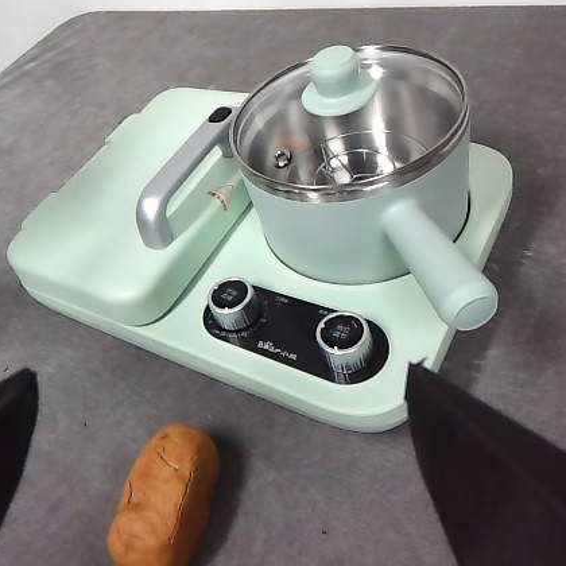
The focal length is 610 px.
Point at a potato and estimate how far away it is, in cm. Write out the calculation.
Position in the image: (166, 492)
Edge pixels: (124, 485), (208, 514)
Size in the image = sqrt((208 - 124)^2 + (514 - 485)^2) = 89 px
True size ≈ 5.5 cm
Distance from the camera = focal length * true size / size in the image = 610 * 5.5 / 89 = 37.7 cm
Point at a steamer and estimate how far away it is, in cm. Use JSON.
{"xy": [360, 194], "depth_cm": 36.3}
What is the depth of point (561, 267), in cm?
44.8
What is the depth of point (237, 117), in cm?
42.8
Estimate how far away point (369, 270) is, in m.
0.407
